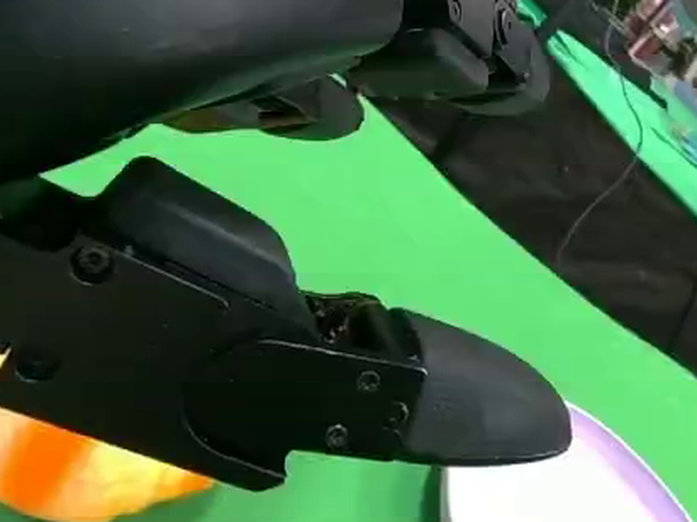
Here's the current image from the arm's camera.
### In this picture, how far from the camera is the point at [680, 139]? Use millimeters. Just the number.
1074

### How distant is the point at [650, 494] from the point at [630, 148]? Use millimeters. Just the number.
674

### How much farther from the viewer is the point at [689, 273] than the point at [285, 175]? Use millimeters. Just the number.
551

